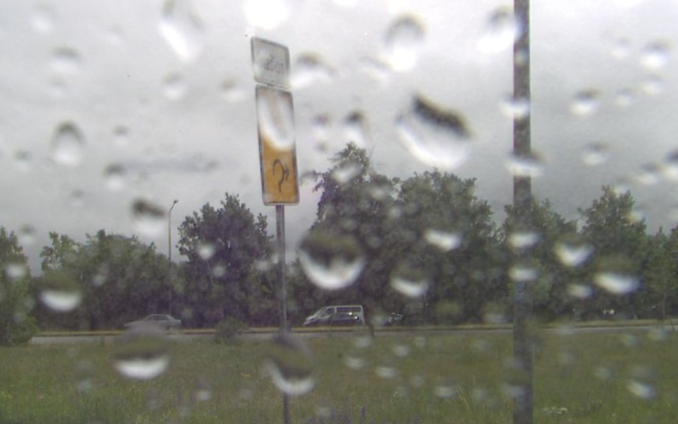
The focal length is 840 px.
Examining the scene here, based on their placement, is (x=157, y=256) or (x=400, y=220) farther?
(x=157, y=256)

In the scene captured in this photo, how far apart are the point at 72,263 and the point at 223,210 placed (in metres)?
13.1

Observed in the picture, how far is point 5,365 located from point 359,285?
5802cm

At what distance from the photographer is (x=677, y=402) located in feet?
44.1

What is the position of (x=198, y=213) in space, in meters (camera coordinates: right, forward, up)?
(-12.06, 71.35, -0.06)

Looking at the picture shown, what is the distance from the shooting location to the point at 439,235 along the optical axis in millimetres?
46034

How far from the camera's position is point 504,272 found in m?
82.0

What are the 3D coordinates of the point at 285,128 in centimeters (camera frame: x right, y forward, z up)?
(-47, 731, 68)

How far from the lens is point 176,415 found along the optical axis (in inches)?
368

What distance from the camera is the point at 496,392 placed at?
15632 mm

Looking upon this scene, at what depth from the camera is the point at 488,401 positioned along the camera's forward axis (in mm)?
13232

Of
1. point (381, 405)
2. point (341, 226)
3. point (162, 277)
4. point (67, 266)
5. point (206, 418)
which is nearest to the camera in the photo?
point (206, 418)

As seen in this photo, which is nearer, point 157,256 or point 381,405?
point 381,405

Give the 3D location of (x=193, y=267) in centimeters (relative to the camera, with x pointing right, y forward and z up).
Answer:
(-1242, 7049, -438)

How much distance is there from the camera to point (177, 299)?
7462 centimetres

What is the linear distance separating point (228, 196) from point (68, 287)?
1544cm

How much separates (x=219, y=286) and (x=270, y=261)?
295 inches

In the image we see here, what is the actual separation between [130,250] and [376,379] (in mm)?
55565

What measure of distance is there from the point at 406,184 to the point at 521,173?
134 feet

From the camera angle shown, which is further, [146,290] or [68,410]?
[146,290]

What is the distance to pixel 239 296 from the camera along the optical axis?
76.5 meters

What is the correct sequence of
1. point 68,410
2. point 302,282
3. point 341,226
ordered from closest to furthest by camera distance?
point 68,410 → point 341,226 → point 302,282

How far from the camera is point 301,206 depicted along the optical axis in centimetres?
712
